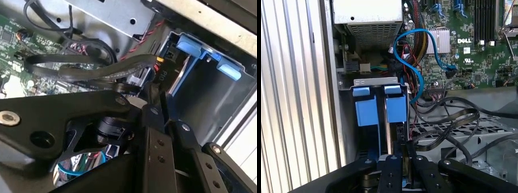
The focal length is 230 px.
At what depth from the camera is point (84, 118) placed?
0.094m

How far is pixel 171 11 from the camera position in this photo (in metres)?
0.142

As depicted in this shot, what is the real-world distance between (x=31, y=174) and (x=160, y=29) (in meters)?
0.162

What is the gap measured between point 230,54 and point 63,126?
12.0 centimetres

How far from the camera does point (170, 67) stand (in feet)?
0.514

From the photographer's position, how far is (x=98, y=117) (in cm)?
10.1

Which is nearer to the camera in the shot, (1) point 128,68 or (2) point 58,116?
(2) point 58,116

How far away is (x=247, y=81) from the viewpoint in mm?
154

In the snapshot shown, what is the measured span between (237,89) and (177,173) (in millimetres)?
107

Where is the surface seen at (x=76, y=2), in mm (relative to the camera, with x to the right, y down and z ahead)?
(-44, -80, 201)

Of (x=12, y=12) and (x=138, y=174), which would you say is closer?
(x=138, y=174)

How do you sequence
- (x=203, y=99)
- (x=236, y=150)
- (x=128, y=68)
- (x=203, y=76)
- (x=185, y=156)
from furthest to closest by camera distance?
(x=236, y=150) > (x=203, y=76) > (x=203, y=99) > (x=128, y=68) > (x=185, y=156)

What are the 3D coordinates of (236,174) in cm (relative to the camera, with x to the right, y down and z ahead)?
(5.0, 3.6, 9.7)

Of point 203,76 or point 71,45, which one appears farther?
point 71,45

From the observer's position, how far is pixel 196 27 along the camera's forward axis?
147mm

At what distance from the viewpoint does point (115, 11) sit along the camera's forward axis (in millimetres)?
198

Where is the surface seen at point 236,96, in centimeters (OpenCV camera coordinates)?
(8.2, 0.0, 16.5)

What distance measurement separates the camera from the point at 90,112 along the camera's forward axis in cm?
9.5

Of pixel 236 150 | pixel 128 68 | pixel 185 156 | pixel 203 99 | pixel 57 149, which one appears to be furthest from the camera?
pixel 236 150

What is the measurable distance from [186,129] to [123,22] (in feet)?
0.401

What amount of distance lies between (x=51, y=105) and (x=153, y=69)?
0.082 metres

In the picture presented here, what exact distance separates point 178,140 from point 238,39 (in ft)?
0.234

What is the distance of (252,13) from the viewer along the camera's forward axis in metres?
0.123
